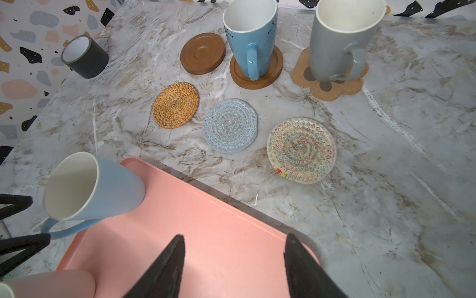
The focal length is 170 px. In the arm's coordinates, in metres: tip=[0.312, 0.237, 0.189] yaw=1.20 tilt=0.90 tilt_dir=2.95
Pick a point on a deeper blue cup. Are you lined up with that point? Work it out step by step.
Deeper blue cup: at (251, 36)
Going straight down, the gripper lands at: (258, 231)
Gap right in the picture ≈ 0.014 m, ignoring height (the point only appears left of the landing spot because of the viewpoint)
Gap up in the picture ≈ 0.239 m
Picture right, in the arm's axes = (cos(yaw), sin(yaw)) = (cos(1.20), sin(1.20)) = (0.362, 0.932)
Picture up, in the arm's axes = (-sin(yaw), cos(yaw)) = (-0.932, 0.362)
Move = gap right * picture right + gap up * picture up = 0.014 * (0.362, 0.932) + 0.239 * (-0.932, 0.362) = (-0.218, 0.100) m
Goal = tip + move = (0.312, 0.237) + (-0.218, 0.100) = (0.094, 0.337) m
Length of the move = sqrt((-0.218)^2 + 0.100^2) = 0.240 m
Lined up (within 0.02 m)? 0.240 >= 0.02, so no
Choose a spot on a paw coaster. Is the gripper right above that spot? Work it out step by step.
Paw coaster: at (332, 90)
Going straight down, the gripper lands at: (258, 231)
Gap right in the picture ≈ 0.144 m
Gap up in the picture ≈ 0.210 m
Picture right, in the arm's axes = (cos(yaw), sin(yaw)) = (cos(1.20), sin(1.20)) = (0.362, 0.932)
Picture up, in the arm's axes = (-sin(yaw), cos(yaw)) = (-0.932, 0.362)
Move = gap right * picture right + gap up * picture up = 0.144 * (0.362, 0.932) + 0.210 * (-0.932, 0.362) = (-0.144, 0.210) m
Goal = tip + move = (0.312, 0.237) + (-0.144, 0.210) = (0.168, 0.447) m
Length of the move = sqrt((-0.144)^2 + 0.210^2) = 0.255 m
Lined up (within 0.02 m)? 0.255 >= 0.02, so no
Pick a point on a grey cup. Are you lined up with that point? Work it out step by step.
Grey cup: at (340, 39)
Going straight down, the gripper lands at: (258, 231)
Gap right in the picture ≈ 0.126 m
Gap up in the picture ≈ 0.211 m
Picture right, in the arm's axes = (cos(yaw), sin(yaw)) = (cos(1.20), sin(1.20)) = (0.362, 0.932)
Picture up, in the arm's axes = (-sin(yaw), cos(yaw)) = (-0.932, 0.362)
Move = gap right * picture right + gap up * picture up = 0.126 * (0.362, 0.932) + 0.211 * (-0.932, 0.362) = (-0.151, 0.194) m
Goal = tip + move = (0.312, 0.237) + (-0.151, 0.194) = (0.161, 0.431) m
Length of the move = sqrt((-0.151)^2 + 0.194^2) = 0.246 m
Lined up (within 0.02 m)? 0.246 >= 0.02, so no
